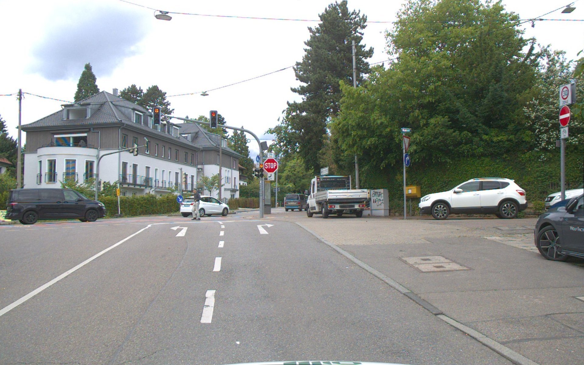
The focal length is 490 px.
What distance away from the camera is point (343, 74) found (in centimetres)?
3895

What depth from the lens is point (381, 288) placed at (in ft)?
23.2

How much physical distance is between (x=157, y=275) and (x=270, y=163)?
22.6 meters

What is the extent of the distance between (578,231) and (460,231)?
19.4 feet

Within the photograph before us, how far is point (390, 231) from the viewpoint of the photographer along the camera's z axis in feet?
48.0

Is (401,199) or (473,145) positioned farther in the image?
(401,199)

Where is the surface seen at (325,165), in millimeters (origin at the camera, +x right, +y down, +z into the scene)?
(2108, -1003, 36416)

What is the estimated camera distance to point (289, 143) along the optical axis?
42332 mm

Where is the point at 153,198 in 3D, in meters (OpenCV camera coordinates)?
(-14.68, 1.87, 50.37)

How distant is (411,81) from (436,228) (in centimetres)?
1057

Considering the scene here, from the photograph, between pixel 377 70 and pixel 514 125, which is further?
pixel 377 70

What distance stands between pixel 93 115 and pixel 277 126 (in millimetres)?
27067

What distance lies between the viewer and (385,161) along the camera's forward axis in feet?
83.0

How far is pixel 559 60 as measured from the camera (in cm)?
2167

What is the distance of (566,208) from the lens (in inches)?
336

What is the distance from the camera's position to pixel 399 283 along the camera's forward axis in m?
7.41

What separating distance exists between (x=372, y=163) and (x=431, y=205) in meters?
6.49

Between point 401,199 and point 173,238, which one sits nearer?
point 173,238

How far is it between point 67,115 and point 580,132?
175 ft

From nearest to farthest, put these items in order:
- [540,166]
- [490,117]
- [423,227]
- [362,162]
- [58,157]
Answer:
[423,227] < [540,166] < [490,117] < [362,162] < [58,157]

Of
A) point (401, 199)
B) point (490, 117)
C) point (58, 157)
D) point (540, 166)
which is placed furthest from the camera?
point (58, 157)

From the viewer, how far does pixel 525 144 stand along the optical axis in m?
21.6

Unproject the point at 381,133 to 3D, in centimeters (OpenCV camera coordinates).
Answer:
(419, -217, 2427)
